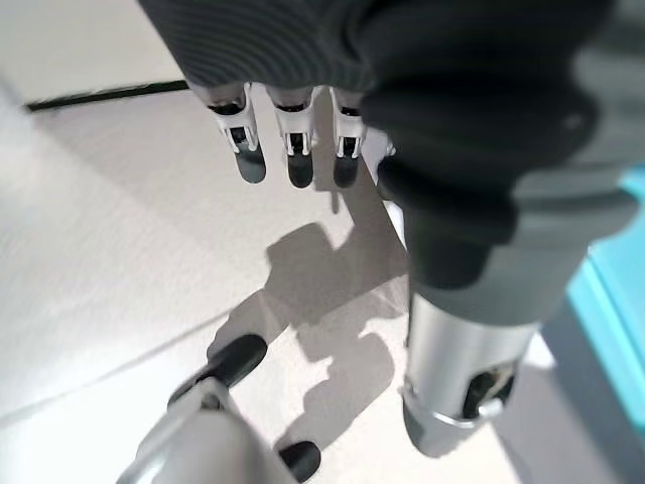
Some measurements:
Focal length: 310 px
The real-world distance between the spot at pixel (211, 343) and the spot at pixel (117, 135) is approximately 45 cm.
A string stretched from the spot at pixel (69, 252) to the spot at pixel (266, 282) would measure 36 cm.
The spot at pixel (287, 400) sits 63 cm from the camera.
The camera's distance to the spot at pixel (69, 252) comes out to 56 cm.
